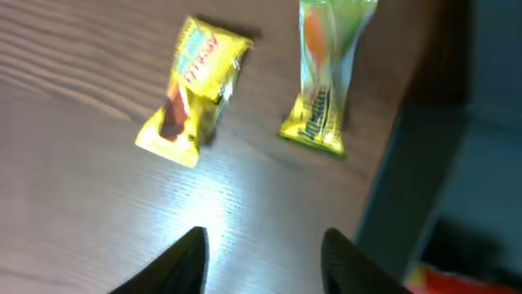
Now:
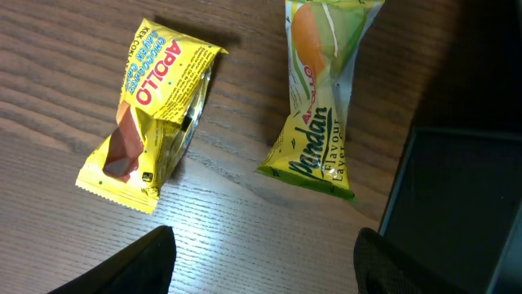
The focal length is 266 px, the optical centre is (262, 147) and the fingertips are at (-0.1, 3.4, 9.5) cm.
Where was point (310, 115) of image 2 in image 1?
[315, 92]
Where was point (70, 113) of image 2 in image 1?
[130, 91]
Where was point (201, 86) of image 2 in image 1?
[232, 71]
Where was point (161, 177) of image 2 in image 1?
[199, 141]
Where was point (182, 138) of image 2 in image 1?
[215, 111]
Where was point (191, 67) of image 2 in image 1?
[225, 55]
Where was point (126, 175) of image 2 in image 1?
[175, 137]
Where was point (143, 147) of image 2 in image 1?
[188, 115]
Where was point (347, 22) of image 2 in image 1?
[345, 25]
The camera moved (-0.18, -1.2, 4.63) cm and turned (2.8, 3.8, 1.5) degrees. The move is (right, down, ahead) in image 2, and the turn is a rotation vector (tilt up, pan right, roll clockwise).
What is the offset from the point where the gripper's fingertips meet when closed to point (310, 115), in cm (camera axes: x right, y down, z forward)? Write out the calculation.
In image 1: (315, 92)
Lens distortion: small
With the camera's turn undone = (315, 92) rotated by (-2.8, -3.8, -1.5) degrees = (295, 105)
Parallax in x = 295 - 310 = -15 px
Pixels from centre = 295 - 262 = 33 px
Depth = (focal length * move right - pixels from centre * move ahead) / parallax = (266 * (-0.18) - 33 * 4.63) / (-15) = (-47.88 - 152.79) / (-15) = -200.67 / (-15) = 13.4 cm
Right of the camera = (x - centre x) * depth / focal length = (310 - 262) * 13.4 / 266 = 2.4 cm
Down from the camera = (y - centre y) * depth / focal length = (115 - 147) * 13.4 / 266 = -1.6 cm
From the fingertips = (right, down, depth) - fingertips = (2.4, -1.6, 13.4) - (-0.1, 3.4, 9.5) = (2.5, -5.0, 3.9) cm
If I closed now, would that point be between the fingertips? no
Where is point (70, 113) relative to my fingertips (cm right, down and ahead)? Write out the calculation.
In image 1: (130, 91)
Lens distortion: small
With the camera's turn undone = (130, 91) rotated by (-2.8, -3.8, -1.5) degrees = (107, 106)
Parallax in x = 107 - 70 = 37 px
Pixels from centre = 107 - 262 = -155 px
Depth = (focal length * move right - pixels from centre * move ahead) / parallax = (266 * (-0.18) - (-155) * 4.63) / 37 = (-47.88 - (-717.65)) / 37 = 669.77 / 37 = 18.1 cm
Right of the camera ≈ -13.3 cm
Down from the camera ≈ -2.3 cm
From the fingertips = (right, down, depth) - fingertips = (-13.3, -2.3, 18.1) - (-0.1, 3.4, 9.5) = (-13.2, -5.7, 8.6) cm
If I closed now, would that point be between the fingertips? no
